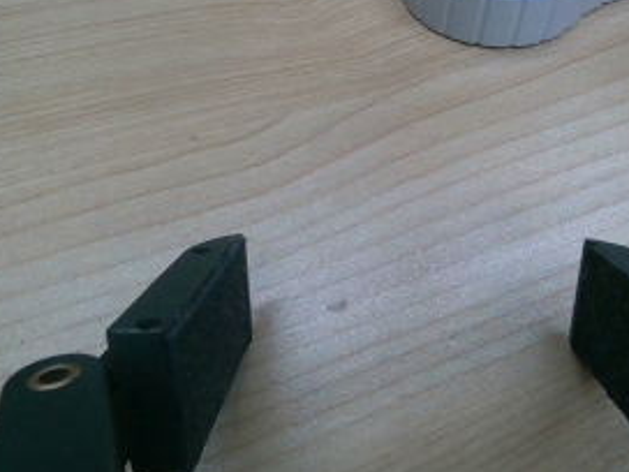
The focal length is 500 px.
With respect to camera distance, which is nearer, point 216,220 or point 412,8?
point 216,220

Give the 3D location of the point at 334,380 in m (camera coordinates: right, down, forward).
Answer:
(0.004, 0.029, 0.100)

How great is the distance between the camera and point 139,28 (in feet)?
0.52

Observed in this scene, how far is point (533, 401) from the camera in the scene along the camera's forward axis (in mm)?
94

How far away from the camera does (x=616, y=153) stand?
0.403 ft

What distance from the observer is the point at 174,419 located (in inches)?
2.61

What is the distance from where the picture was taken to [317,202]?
0.401 feet

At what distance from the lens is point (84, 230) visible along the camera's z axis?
0.12m

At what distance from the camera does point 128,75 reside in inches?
5.89

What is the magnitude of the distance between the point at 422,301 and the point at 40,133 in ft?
0.36

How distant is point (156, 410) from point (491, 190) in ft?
0.29

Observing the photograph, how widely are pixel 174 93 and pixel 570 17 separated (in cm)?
11.7

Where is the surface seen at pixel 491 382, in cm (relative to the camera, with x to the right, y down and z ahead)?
(3.5, 2.9, 9.7)

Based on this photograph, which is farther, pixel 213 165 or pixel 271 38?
pixel 271 38

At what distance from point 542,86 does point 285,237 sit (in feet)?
0.28

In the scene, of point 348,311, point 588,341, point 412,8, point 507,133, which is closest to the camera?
point 588,341

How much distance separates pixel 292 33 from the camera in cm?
15.4

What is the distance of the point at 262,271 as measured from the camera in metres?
0.11

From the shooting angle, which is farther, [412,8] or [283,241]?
[412,8]

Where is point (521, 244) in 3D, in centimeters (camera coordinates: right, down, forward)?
(4.8, 0.2, 11.2)

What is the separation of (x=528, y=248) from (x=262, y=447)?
0.234ft

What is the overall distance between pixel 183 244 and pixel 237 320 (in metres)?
0.04

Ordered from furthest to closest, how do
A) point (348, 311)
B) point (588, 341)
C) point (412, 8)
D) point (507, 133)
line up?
point (412, 8) → point (507, 133) → point (348, 311) → point (588, 341)
